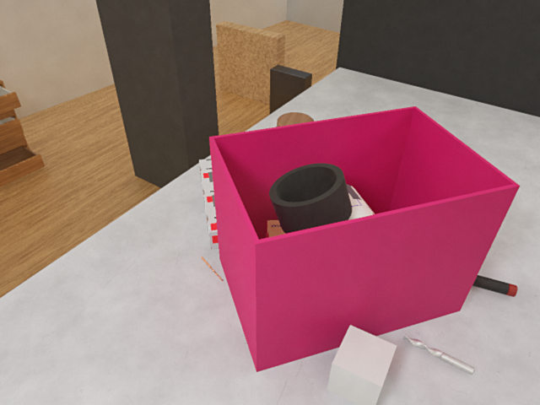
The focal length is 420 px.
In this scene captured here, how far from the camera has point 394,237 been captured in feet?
1.46

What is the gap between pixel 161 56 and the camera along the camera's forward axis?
1599mm

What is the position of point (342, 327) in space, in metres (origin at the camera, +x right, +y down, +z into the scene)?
(0.089, 0.154, 0.523)

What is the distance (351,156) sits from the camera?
0.62 meters

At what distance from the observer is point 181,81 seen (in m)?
1.64

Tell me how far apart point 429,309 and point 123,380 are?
1.313 feet

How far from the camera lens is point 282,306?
0.46 meters

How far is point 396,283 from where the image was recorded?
50.0 centimetres

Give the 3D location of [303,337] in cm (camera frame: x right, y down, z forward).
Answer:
(4.0, 16.2, 50.8)

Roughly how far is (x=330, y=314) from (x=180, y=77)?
1.35m

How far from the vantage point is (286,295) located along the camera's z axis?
446mm

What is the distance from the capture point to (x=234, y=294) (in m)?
0.58

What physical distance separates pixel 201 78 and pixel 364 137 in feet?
4.14

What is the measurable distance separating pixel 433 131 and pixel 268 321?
33.5 centimetres

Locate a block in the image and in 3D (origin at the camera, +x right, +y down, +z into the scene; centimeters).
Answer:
(360, 367), at (10.0, 18.2, 46.8)

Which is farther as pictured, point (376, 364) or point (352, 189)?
point (352, 189)

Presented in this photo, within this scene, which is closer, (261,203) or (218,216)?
(218,216)

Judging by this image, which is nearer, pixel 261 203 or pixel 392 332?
pixel 392 332
